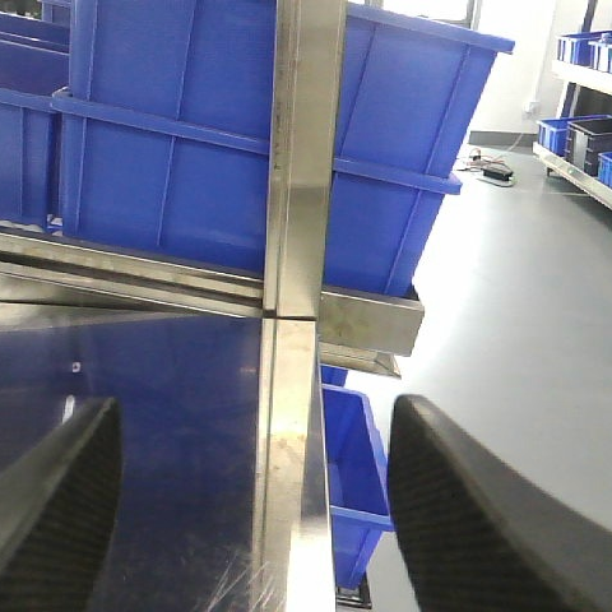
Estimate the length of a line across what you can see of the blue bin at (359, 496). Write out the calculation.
Actual size ≈ 34.3 cm
Opposite edges: (351, 392), (365, 570)
Size in the image = sqrt((365 - 351)^2 + (570 - 392)^2) = 179 px
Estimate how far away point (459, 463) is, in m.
0.091
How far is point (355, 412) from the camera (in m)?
1.301
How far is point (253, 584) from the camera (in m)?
0.388
